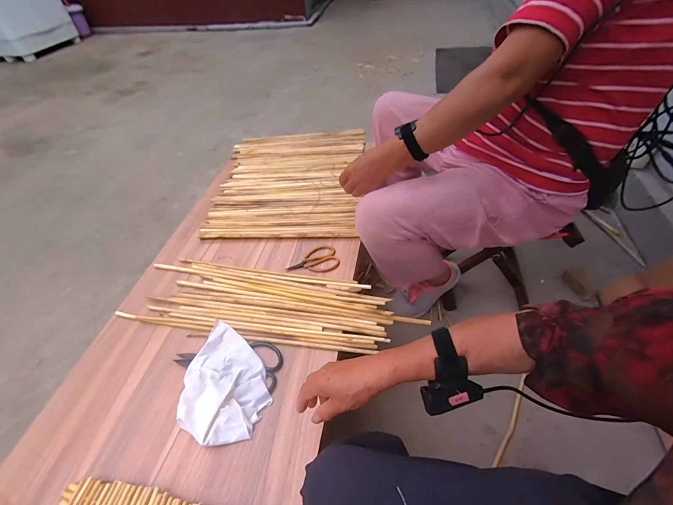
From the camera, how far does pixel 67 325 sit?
98.7 cm

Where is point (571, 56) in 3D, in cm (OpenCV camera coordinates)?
(36.8, -30.6, 49.1)

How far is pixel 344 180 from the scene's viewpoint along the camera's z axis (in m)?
0.672

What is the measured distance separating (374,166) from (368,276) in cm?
48.6

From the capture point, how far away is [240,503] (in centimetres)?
44.2

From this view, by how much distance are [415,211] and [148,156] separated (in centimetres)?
152.3

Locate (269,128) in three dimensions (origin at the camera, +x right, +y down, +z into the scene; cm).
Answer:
(-36.9, -68.0, 171.9)

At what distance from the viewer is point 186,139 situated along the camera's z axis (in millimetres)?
1665

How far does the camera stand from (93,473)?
0.468 metres

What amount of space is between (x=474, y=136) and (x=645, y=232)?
2.219ft

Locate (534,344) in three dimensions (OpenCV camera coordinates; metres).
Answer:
(0.206, 0.096, 0.327)

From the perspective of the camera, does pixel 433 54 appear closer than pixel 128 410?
No

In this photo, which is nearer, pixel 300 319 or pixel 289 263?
pixel 300 319

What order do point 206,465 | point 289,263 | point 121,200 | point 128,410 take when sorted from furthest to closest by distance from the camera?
point 121,200
point 289,263
point 128,410
point 206,465

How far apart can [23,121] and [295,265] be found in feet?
7.000

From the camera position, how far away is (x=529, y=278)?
937 mm

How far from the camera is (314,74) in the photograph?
208.7 cm

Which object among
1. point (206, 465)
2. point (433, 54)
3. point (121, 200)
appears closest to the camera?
point (206, 465)

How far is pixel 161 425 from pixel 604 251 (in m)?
1.184

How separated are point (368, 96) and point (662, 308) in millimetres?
1829

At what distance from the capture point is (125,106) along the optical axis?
1.831m

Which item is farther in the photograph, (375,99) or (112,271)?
(375,99)

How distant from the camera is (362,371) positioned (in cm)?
38.2
